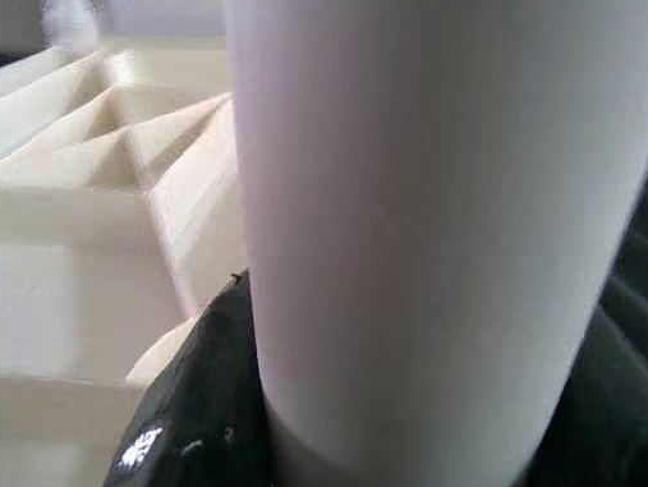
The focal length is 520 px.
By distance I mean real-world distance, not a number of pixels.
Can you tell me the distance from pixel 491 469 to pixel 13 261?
0.279 m

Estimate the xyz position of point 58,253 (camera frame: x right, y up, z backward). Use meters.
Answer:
(-0.140, -0.005, -0.275)

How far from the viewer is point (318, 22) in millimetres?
49

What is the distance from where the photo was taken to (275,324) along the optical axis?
0.057m

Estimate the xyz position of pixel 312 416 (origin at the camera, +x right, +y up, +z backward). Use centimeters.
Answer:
(-0.1, -1.9, -5.8)

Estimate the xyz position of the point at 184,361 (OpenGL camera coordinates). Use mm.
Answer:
(-17, -14, -64)

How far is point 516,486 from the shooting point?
62 millimetres

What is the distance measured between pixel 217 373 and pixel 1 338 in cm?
20.1

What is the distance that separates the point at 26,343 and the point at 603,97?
0.234 metres

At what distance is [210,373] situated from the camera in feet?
0.202

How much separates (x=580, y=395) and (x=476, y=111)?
3.4 cm

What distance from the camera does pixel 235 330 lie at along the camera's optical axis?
0.067 metres

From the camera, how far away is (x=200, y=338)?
2.62 inches

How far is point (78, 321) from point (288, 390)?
203 mm

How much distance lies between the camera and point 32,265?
269mm

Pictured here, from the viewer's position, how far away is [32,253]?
0.277 meters

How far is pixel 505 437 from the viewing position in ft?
0.183
